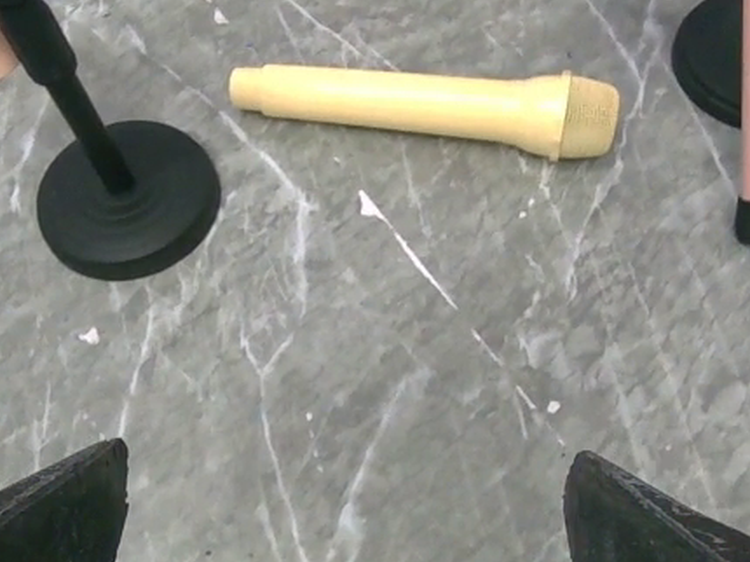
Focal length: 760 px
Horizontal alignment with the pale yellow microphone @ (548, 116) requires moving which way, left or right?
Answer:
Right
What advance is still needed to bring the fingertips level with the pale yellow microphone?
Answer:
30 centimeters
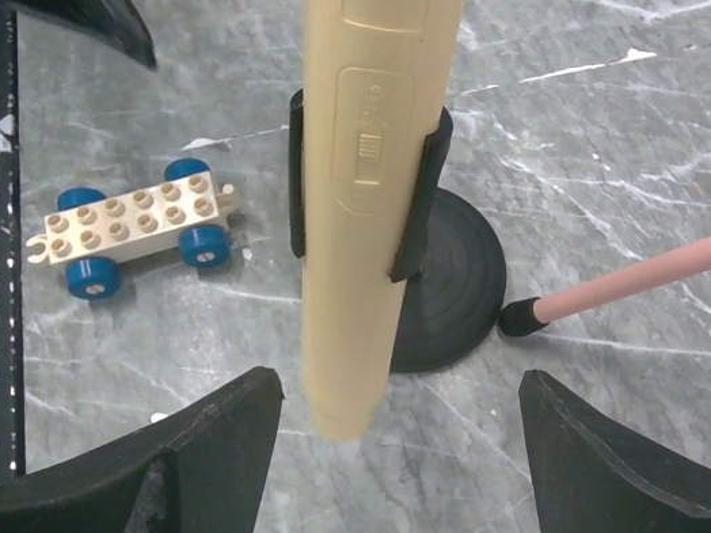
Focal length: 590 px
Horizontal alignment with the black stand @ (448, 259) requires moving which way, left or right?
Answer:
Right
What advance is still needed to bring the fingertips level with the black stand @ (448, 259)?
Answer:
16 centimeters
